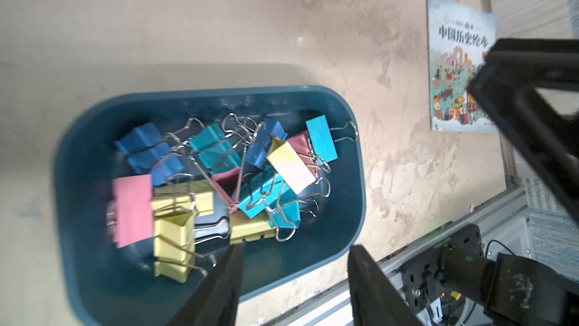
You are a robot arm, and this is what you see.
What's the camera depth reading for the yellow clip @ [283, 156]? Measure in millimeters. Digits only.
208
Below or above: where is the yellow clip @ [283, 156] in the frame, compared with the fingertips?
above
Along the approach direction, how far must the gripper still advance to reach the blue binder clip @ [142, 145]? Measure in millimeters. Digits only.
96
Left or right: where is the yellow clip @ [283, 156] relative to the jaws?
left
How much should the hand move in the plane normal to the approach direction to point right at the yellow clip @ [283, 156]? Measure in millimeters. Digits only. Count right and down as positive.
(-14, 25)
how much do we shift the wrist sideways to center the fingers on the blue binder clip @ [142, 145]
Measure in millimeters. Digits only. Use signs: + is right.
-132
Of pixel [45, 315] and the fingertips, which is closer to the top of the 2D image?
the fingertips
